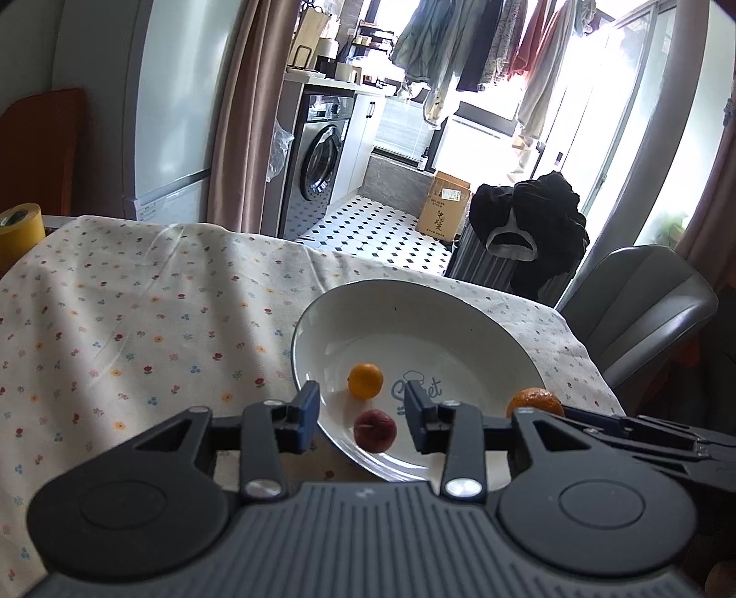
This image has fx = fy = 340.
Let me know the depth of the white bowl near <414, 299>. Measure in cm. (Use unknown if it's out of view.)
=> It's roughly 31.2 cm from the lens.
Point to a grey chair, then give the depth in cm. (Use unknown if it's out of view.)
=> <644, 303>, 69.9 cm
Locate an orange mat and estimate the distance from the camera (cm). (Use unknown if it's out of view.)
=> unknown
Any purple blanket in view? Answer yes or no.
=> no
